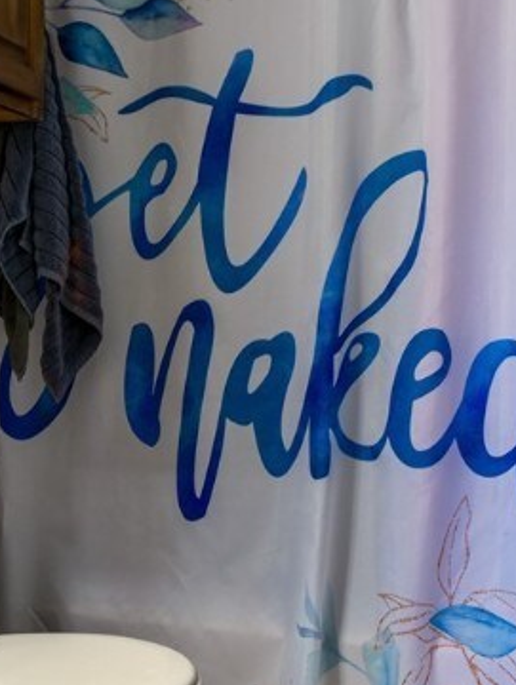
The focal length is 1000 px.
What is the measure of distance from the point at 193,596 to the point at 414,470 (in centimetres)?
56

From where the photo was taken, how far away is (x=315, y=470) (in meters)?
2.11

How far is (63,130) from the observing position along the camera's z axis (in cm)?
213

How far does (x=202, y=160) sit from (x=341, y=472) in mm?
735

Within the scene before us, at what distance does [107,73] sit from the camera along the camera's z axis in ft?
7.23

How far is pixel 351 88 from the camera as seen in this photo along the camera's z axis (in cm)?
210

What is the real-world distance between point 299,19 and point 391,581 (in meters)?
1.19

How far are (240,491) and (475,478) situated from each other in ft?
1.61

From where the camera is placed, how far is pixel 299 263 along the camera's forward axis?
2.13 meters

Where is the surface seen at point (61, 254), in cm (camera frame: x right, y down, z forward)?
(-40, -18, 203)

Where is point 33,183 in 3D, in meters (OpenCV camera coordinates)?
(-0.46, -0.33, 2.02)

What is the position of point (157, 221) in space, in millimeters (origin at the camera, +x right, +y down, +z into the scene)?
(-224, -267, 2193)

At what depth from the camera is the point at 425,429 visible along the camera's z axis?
2.07 meters

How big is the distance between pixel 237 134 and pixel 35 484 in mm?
909

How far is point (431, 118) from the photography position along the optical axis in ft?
6.76

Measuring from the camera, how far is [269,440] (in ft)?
7.06

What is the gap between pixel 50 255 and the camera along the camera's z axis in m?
2.01

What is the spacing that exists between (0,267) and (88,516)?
2.05 ft
